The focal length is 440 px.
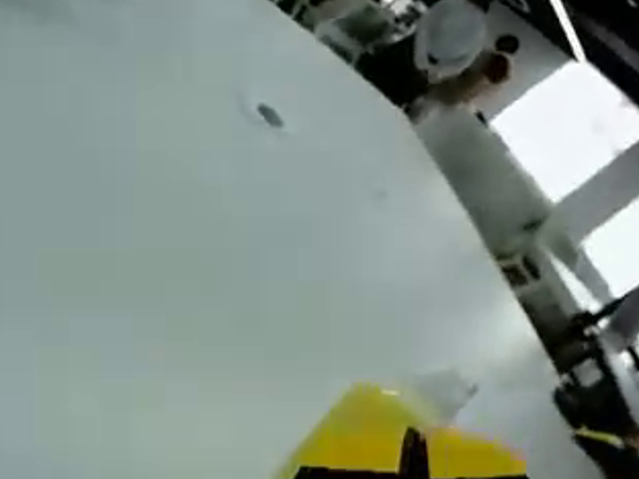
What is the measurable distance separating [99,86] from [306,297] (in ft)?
0.819

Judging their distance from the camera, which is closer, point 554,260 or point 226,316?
point 226,316

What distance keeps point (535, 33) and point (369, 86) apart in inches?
189.95

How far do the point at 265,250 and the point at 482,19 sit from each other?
2.484 m

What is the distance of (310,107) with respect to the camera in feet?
2.142

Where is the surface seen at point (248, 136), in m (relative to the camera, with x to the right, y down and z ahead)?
(-0.078, -0.109, 0.455)

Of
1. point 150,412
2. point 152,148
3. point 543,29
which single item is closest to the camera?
point 150,412

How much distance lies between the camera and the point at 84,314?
0.206 metres

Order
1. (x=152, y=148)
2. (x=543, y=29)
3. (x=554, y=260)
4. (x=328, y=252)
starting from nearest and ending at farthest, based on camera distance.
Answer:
(x=152, y=148) → (x=328, y=252) → (x=554, y=260) → (x=543, y=29)

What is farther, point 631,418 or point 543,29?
point 543,29

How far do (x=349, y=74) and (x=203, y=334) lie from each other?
88.4 cm

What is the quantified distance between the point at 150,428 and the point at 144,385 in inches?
0.92

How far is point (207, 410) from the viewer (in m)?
0.228

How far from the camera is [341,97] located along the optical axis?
82.9 cm

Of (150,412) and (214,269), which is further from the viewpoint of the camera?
(214,269)

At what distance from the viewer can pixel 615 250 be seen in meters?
3.471

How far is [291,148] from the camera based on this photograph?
0.517 m

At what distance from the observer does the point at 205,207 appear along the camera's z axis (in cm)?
33.6

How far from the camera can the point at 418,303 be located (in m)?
0.513

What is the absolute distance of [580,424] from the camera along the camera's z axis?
656 mm

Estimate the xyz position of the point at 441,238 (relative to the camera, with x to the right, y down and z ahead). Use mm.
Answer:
(215, -1, 747)

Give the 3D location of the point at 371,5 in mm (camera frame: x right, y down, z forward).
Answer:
(247, -1349, 2239)

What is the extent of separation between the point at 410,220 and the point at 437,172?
0.432 m
